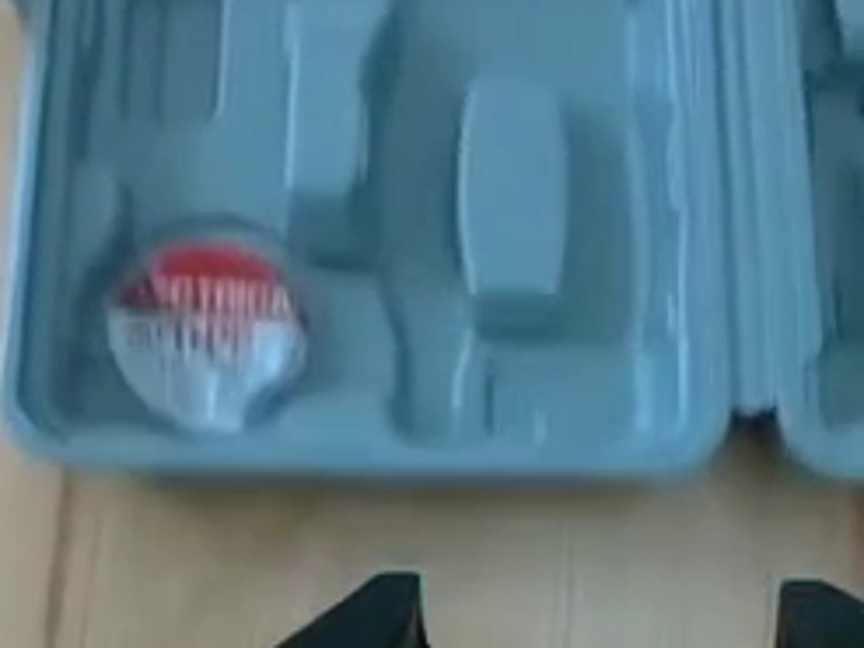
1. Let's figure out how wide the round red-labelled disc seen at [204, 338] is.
1.3 in
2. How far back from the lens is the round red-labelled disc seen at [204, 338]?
8.2 in
